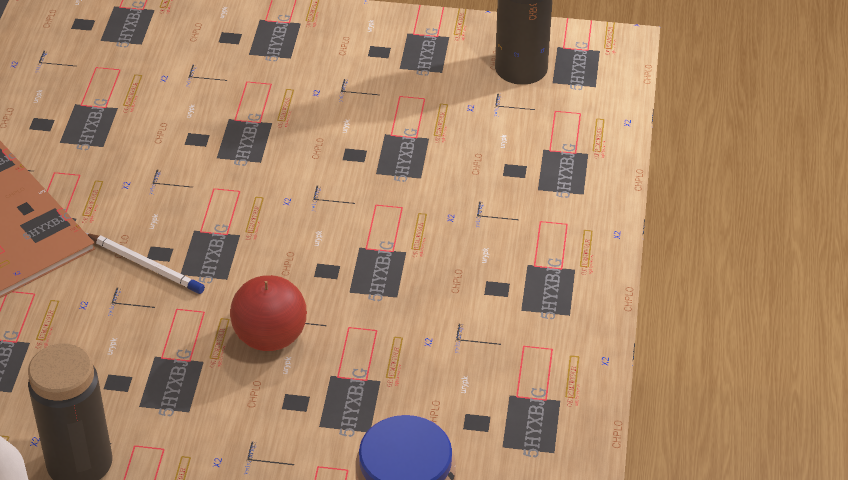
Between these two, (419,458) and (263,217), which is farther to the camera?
(263,217)

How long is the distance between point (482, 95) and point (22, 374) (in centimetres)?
60.9

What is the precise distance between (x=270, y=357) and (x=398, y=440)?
0.28 meters

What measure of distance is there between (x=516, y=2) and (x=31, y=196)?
1.823 ft

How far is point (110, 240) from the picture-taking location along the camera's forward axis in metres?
1.94

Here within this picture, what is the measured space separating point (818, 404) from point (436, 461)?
1.34m

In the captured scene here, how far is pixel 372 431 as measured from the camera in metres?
1.61

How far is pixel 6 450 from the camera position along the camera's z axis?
150.2cm

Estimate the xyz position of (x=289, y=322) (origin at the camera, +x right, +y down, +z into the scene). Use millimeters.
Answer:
(-128, 79, 1814)

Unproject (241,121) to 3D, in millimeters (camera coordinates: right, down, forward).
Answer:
(-200, -130, 2085)

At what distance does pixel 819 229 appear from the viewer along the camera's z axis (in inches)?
120.21

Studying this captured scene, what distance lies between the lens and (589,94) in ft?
6.95

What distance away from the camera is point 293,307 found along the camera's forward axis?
5.961ft

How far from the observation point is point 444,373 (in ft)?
6.02

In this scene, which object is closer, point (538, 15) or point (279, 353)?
point (279, 353)

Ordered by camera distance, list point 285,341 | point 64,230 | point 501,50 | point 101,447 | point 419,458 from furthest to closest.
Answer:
point 501,50 > point 64,230 > point 285,341 > point 101,447 > point 419,458

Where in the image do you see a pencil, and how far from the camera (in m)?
(148, 263), 1.921 m

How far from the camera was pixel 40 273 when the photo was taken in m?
1.92
